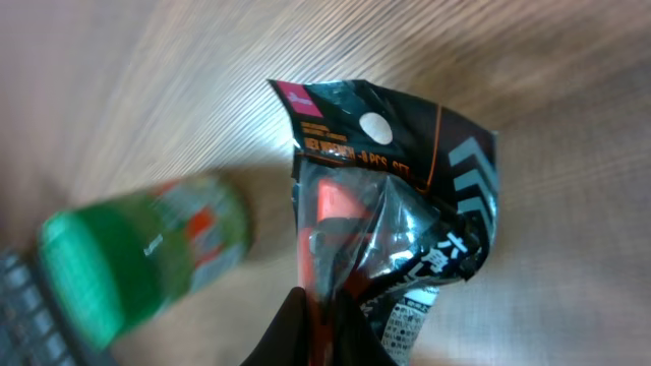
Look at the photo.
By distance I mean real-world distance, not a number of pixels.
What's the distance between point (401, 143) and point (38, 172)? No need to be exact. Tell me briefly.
Straight line: 53 cm.
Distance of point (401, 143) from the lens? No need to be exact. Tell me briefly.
9 cm.
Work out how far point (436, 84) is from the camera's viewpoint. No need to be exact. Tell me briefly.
Around 12 cm.
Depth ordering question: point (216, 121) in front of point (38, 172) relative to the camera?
yes
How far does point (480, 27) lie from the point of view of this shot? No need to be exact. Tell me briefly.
Point (480, 27) sits about 11 cm away.
